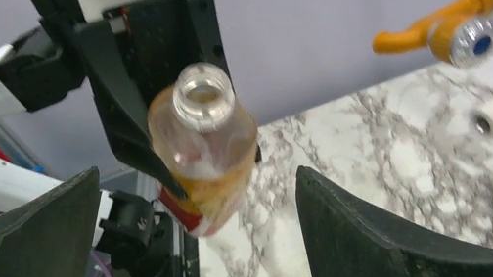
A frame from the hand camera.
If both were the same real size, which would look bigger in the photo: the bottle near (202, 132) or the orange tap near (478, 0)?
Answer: the bottle
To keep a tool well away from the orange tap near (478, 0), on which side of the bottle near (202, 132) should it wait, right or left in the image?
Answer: left
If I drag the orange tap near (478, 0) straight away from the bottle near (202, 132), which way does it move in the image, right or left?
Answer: right
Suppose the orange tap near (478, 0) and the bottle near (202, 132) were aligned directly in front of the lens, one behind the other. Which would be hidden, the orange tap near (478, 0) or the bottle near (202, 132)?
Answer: the orange tap
